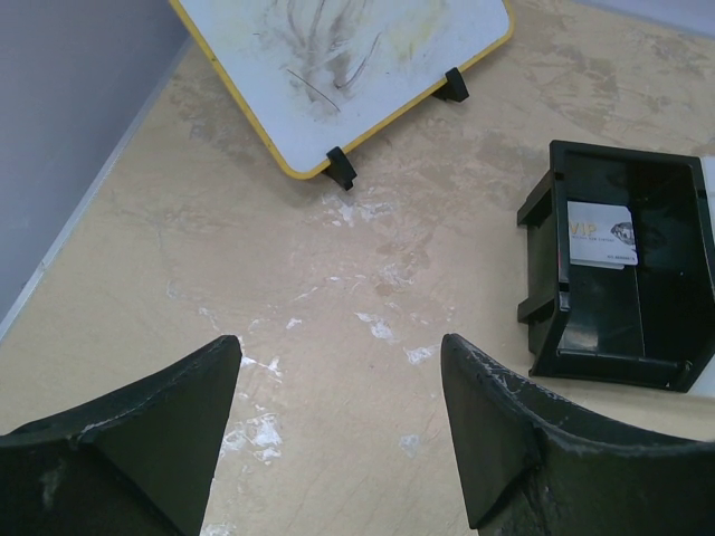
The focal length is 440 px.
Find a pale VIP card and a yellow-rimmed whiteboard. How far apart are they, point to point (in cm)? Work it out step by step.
Pale VIP card: pixel (601, 235), depth ≈ 39.0 cm
Yellow-rimmed whiteboard: pixel (346, 56), depth ≈ 38.1 cm
Gap across the image ≈ 27.8 cm
Depth gap = 39.0 − 38.1 = 0.9 cm
Straight-line distance = √(gap across the image² + depth gap²) = √(27.8² + 0.9²) = 27.8 cm
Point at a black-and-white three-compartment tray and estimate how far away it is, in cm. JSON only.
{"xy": [545, 293], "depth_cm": 32.5}
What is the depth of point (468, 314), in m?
0.372
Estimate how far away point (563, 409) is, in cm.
8.3
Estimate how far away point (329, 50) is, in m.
0.374
